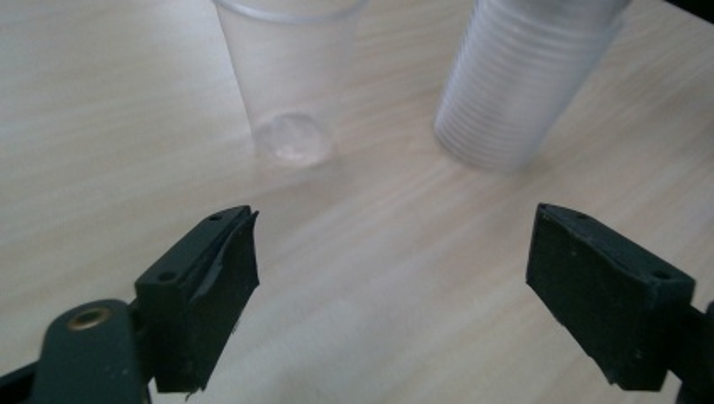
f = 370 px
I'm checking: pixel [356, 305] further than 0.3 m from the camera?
No.
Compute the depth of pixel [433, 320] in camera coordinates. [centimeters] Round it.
17 cm.
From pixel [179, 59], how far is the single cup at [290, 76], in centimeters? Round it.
15 cm.
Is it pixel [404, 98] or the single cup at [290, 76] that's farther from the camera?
Pixel [404, 98].
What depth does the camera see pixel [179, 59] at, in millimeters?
260 mm.
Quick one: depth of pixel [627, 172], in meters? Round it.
0.25 m.
